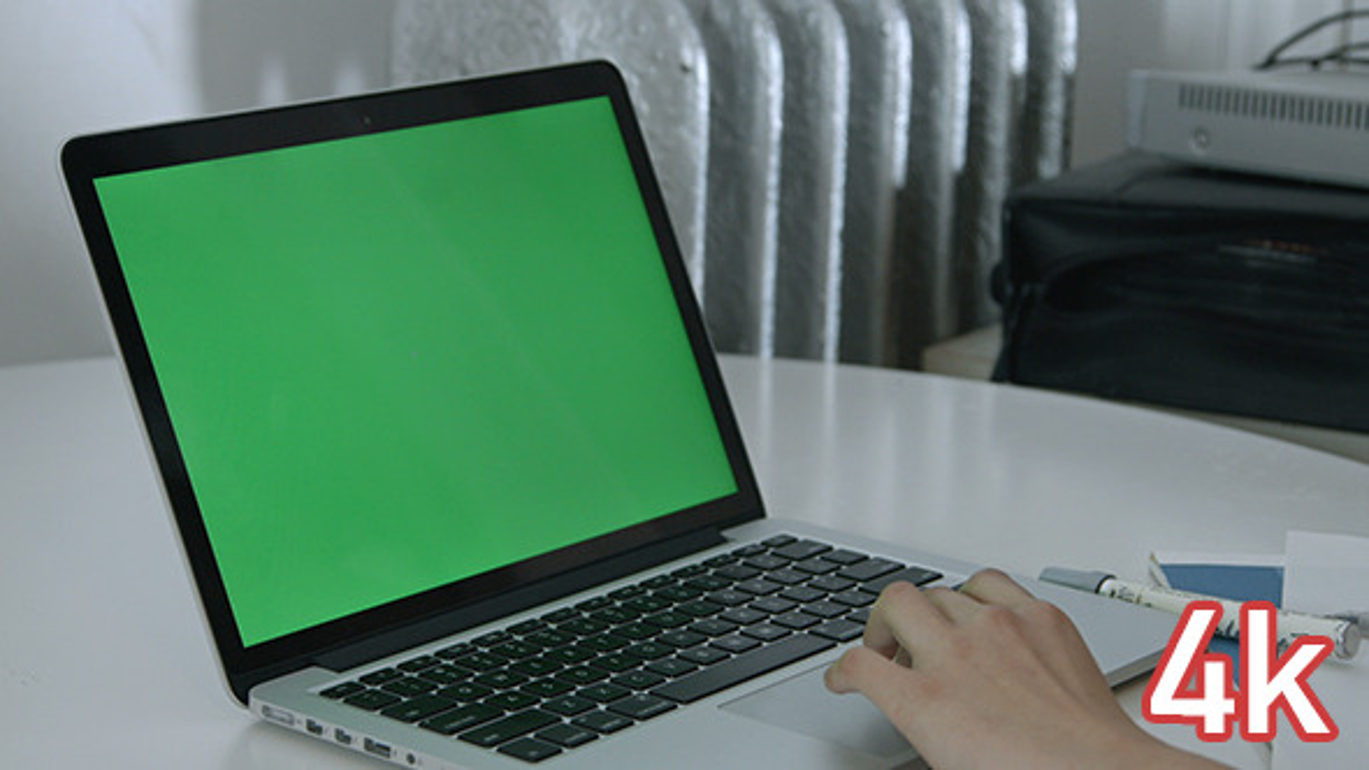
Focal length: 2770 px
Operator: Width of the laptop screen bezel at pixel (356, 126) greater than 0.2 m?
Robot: yes
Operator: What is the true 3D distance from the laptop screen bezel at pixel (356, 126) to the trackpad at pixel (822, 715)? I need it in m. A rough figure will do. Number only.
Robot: 0.32
